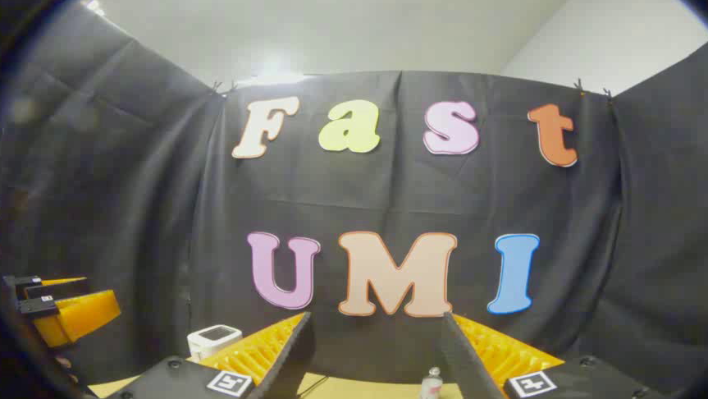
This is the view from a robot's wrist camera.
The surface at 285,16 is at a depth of 162.0 cm.
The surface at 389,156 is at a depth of 89.9 cm.
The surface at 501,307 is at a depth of 70.0 cm.
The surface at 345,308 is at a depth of 80.9 cm.
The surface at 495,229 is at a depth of 75.9 cm.
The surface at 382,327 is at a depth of 77.9 cm.
